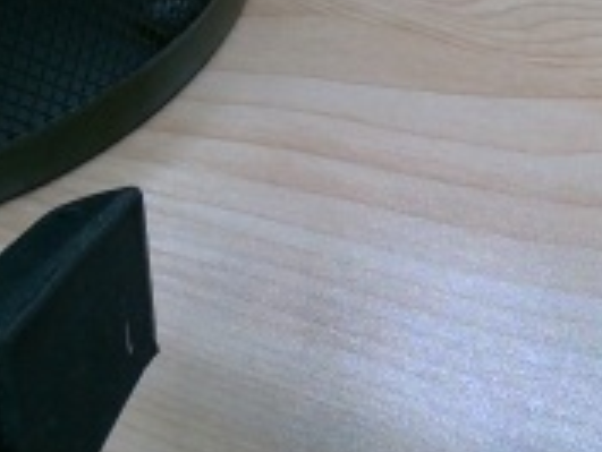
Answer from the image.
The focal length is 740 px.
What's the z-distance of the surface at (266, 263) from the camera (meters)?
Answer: 0.145
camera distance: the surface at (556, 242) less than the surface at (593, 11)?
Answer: yes
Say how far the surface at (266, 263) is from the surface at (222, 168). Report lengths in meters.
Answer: 0.026
